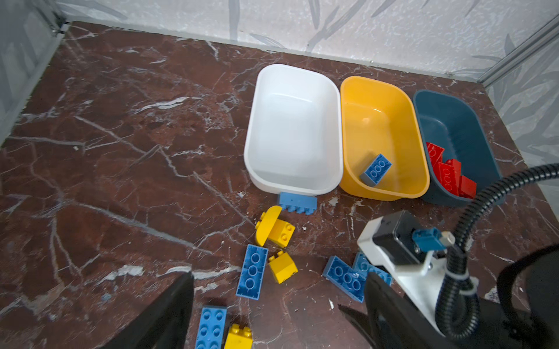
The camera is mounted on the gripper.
Left or right of the gripper: the blue lego? Answer: Right.
From where this photo was taken, how far away is the blue lego, in cm? Answer: 32.6 cm.
